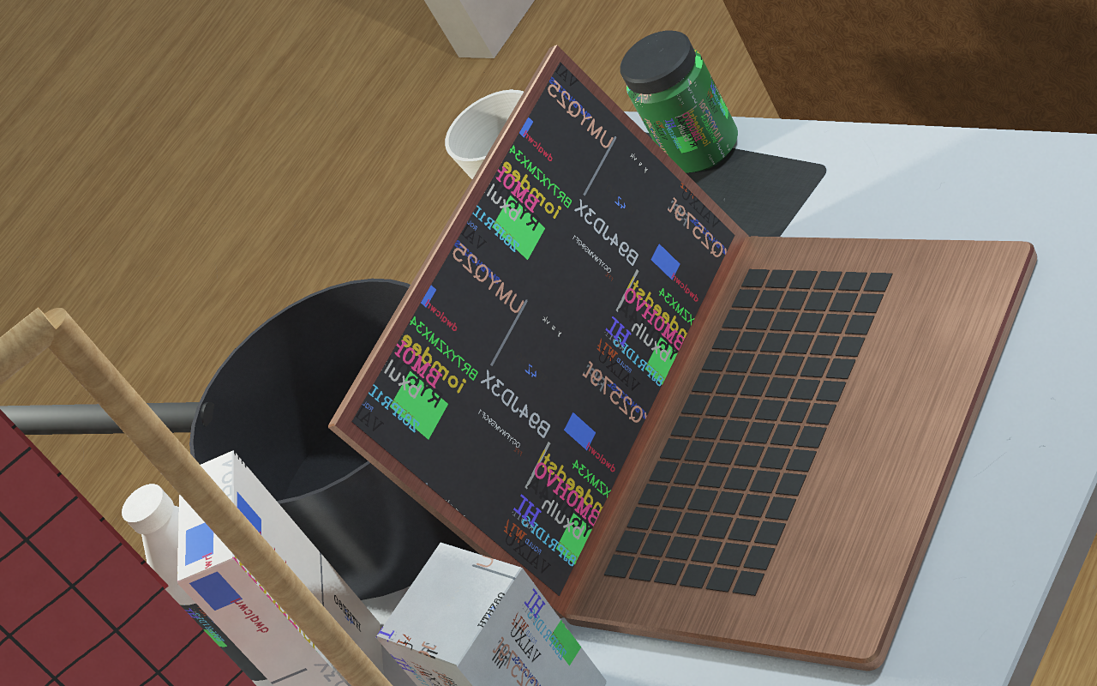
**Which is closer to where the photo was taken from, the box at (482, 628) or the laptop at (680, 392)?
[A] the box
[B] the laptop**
[A]

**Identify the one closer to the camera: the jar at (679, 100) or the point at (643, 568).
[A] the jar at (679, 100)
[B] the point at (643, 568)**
[B]

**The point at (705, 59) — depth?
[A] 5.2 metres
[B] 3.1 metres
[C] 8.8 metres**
[B]

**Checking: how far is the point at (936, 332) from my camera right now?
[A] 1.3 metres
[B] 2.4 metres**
[A]

